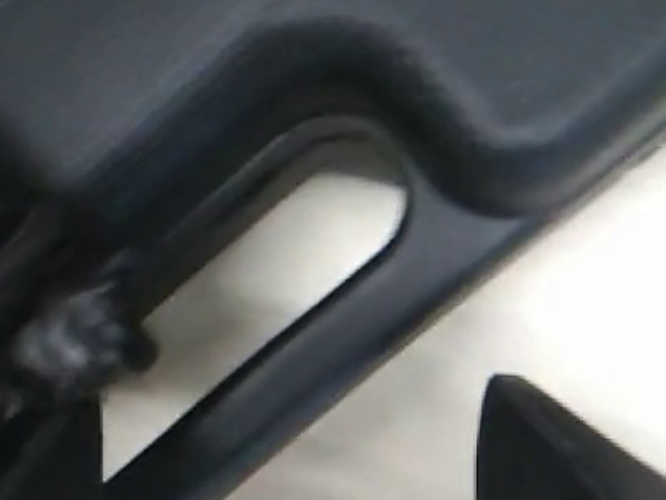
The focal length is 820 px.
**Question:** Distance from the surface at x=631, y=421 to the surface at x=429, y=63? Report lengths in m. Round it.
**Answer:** 0.08

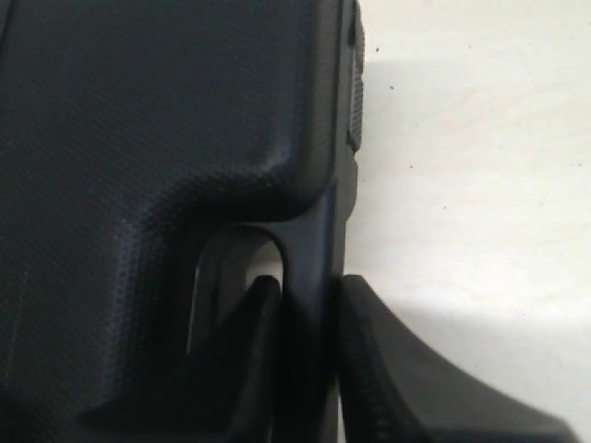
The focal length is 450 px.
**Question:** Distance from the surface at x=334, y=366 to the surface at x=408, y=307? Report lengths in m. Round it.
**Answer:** 0.07

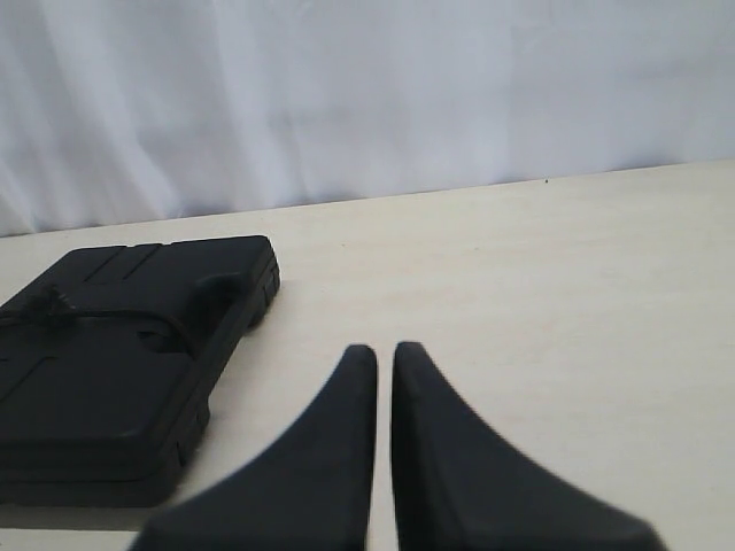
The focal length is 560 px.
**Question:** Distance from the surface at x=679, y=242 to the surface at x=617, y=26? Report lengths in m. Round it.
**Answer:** 0.24

